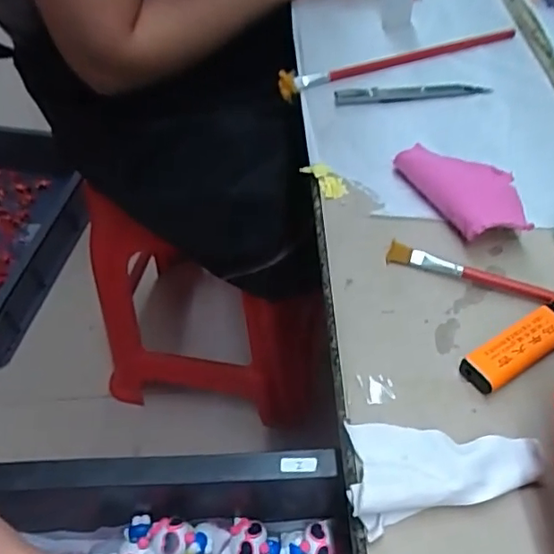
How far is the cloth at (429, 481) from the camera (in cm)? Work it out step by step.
Endpoints: (352, 485), (539, 479)
True span ≈ 9.0 cm
Span in pixels = √((539 − 352)² + (485 − 479)²) = 187 px
Focal length ≈ 570 px
Depth = focal length × true span ÷ span in pixels = 570 × 9.0 ÷ 187 = 27.4 cm
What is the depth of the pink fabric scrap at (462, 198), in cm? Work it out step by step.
Endpoints: (393, 160), (532, 227)
True span ≈ 10.8 cm
Span in pixels = √((532 − 393)² + (227 − 160)²) = 154 px
Depth = focal length × true span ÷ span in pixels = 570 × 10.8 ÷ 154 = 40.0 cm
